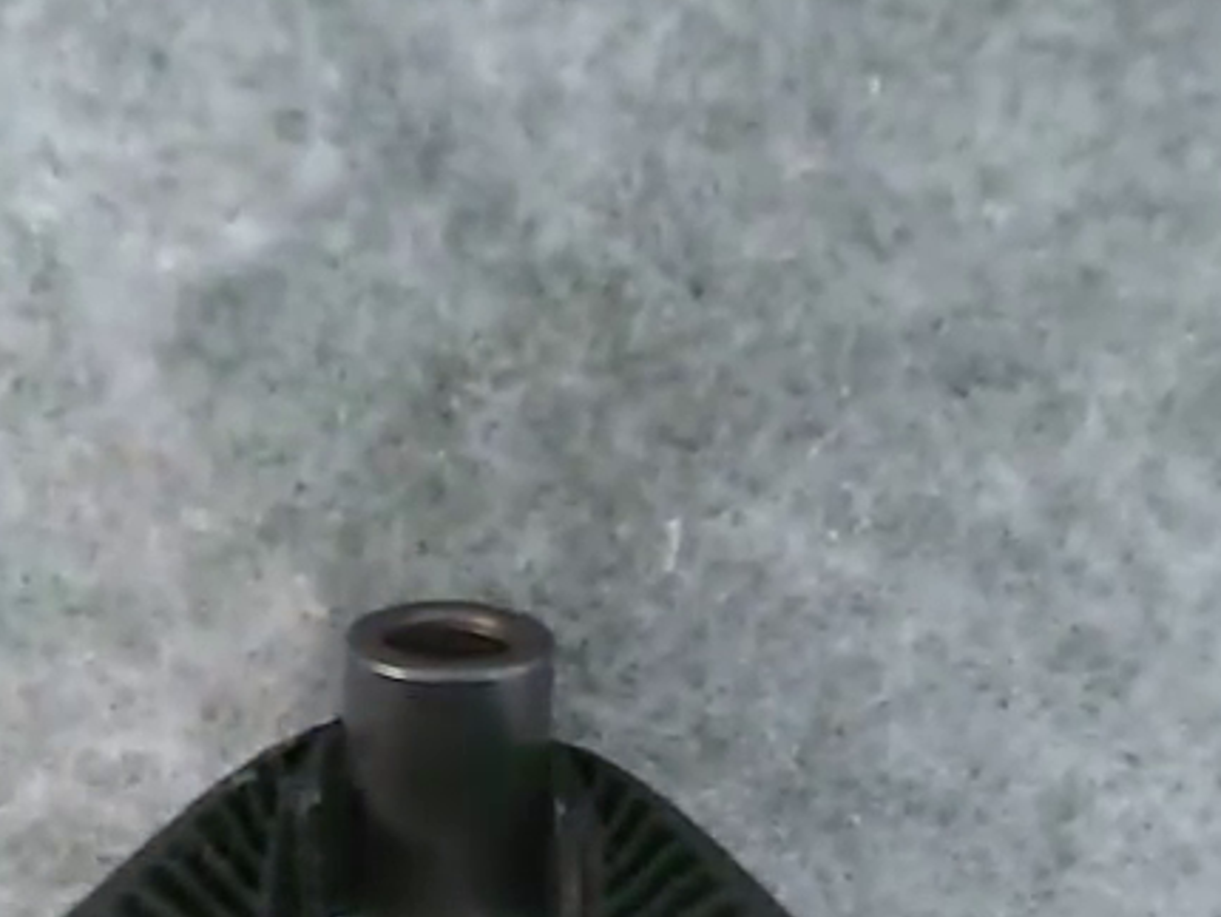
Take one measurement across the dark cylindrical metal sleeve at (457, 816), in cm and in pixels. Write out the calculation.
Actual size ≈ 1.6 cm
Endpoints: (364, 816), (549, 816)
Size in the image = 549 − 364 = 185 px
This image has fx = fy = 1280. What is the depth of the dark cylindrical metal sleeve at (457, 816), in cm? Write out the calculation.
Distance from the camera = focal length × actual size / size in the image = 1280 × 1.6 / 185 = 11.1 cm
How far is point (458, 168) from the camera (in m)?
0.12
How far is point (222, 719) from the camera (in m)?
0.13
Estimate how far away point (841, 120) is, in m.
0.11
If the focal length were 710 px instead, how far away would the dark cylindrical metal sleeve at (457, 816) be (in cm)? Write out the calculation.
Distance from the camera = focal length × actual size / size in the image = 710 × 1.6 / 185 = 6.1 cm
